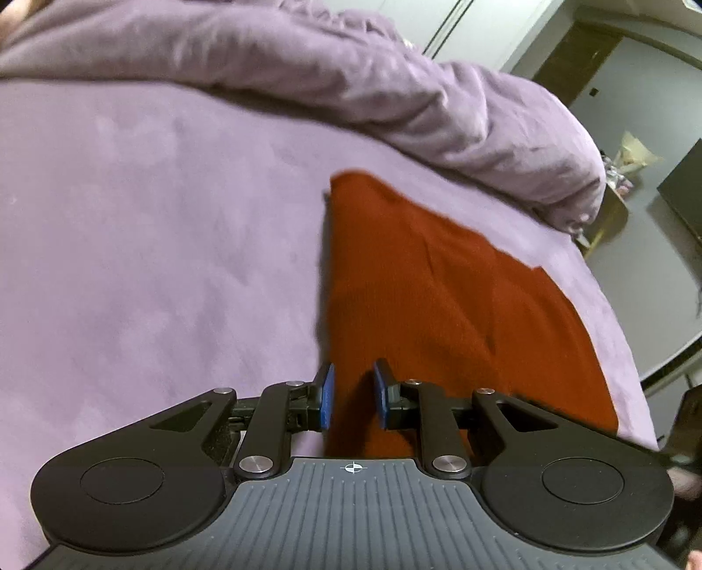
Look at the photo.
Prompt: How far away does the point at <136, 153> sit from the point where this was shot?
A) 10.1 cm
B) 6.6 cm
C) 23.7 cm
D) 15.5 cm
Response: C)

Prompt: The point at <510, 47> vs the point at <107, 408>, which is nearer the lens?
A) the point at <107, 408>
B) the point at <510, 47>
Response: A)

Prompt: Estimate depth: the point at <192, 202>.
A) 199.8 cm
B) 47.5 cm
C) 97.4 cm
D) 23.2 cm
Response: D)

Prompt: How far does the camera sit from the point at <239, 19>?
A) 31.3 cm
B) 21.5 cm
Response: A)

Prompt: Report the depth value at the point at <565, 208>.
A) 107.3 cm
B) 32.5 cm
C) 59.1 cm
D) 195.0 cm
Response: C)

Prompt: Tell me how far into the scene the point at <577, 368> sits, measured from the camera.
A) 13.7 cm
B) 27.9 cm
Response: B)

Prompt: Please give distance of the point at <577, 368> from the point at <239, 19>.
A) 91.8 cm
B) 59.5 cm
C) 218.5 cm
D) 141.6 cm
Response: B)

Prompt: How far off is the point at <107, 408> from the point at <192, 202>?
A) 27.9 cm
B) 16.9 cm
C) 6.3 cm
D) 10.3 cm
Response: B)

